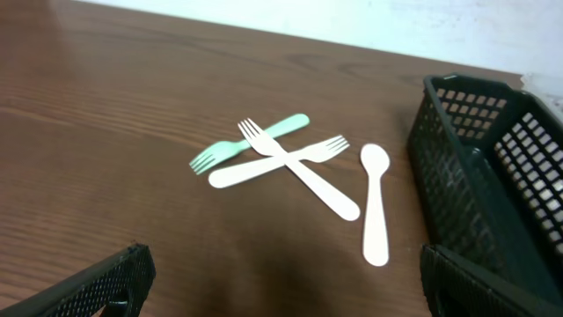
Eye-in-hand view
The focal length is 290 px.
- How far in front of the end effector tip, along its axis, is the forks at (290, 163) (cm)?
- 20.4 centimeters
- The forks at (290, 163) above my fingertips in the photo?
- yes
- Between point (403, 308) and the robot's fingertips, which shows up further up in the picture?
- the robot's fingertips
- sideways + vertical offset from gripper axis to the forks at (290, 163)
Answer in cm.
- 0.8 centimeters right, then 6.8 centimeters down
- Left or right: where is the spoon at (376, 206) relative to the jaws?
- right
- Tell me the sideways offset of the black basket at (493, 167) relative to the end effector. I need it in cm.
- 25.5 centimeters right
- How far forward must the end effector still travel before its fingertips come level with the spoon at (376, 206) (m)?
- 0.167 meters
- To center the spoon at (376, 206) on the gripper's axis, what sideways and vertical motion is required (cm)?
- 9.4 centimeters right, then 9.7 centimeters down
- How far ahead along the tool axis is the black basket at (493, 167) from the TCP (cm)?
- 23.3 centimeters
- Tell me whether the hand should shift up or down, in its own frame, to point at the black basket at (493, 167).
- down
